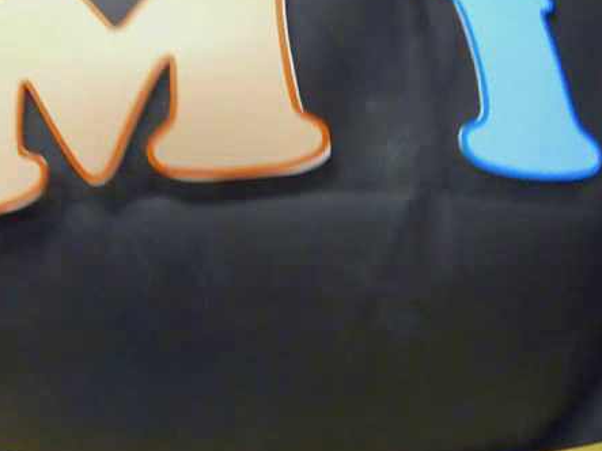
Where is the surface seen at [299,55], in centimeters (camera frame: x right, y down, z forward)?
(0.1, -17.3, 35.6)

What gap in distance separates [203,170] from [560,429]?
506 millimetres

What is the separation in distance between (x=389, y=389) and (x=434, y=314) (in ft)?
0.300

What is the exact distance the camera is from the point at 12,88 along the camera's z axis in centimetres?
32.1

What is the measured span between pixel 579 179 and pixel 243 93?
327 mm

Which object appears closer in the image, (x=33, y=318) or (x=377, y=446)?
(x=33, y=318)

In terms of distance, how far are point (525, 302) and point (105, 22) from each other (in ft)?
1.613

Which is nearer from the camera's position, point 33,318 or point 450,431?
point 33,318

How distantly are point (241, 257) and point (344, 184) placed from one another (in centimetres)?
10.9

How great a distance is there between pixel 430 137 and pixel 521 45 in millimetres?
177

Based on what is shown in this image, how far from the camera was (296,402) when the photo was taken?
0.368 meters

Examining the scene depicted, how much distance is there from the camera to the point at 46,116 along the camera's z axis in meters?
0.328

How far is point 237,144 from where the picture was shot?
34.8 cm

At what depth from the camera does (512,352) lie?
37.7cm

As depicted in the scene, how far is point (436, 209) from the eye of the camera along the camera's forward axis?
362 mm

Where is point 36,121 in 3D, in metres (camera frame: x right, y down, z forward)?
(-0.228, -0.122, 0.327)

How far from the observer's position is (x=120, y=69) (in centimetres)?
33.6

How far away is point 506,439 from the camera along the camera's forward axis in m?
0.390

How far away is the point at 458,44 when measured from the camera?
36.9 cm

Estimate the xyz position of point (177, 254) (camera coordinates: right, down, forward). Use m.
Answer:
(-0.102, 0.025, 0.349)
